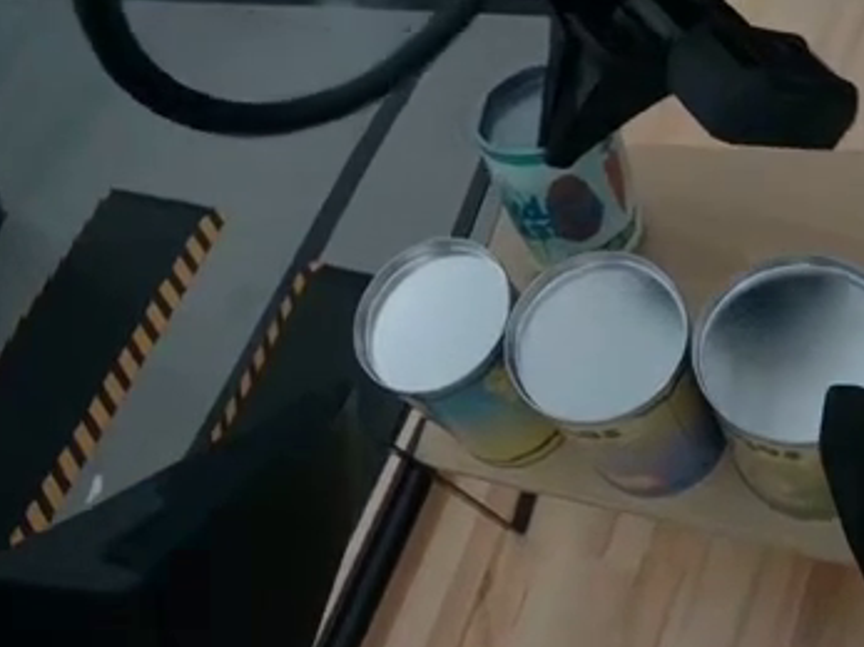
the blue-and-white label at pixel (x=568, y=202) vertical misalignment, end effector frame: 3 cm down
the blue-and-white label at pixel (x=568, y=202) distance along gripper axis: 26 cm
